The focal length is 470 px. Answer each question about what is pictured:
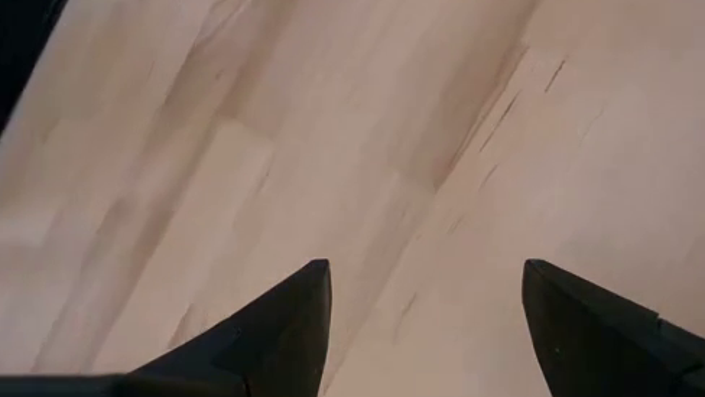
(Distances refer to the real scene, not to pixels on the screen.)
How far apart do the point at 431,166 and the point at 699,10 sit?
117 mm

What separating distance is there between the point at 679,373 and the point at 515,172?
0.137 meters

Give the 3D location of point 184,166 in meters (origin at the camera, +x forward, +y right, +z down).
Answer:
(0.279, -0.097, -0.018)

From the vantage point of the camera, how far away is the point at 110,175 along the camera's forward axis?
0.310 metres

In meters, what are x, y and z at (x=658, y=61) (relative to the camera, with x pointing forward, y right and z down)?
(0.166, 0.115, -0.052)

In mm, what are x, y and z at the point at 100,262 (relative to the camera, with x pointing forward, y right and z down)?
(302, -155, 39)

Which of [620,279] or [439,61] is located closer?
[620,279]

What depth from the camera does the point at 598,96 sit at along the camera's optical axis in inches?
6.87

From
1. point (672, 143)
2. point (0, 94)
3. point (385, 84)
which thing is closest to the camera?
point (672, 143)

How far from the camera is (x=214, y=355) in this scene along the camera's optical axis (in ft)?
0.208

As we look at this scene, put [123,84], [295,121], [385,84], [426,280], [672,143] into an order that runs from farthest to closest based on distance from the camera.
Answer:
[123,84], [295,121], [385,84], [426,280], [672,143]

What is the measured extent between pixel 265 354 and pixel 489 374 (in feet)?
0.462

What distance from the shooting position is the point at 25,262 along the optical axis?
13.43 inches

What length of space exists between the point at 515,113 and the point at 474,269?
0.067 meters

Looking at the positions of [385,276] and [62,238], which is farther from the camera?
[62,238]

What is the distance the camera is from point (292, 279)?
0.309ft

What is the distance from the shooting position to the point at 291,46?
254 mm

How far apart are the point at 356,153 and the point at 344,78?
0.131ft

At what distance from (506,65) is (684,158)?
7.7cm

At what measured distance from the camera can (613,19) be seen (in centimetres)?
17.6

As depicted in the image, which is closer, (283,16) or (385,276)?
(385,276)

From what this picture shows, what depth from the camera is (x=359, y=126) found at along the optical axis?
225mm

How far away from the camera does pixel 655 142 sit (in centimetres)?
16.3
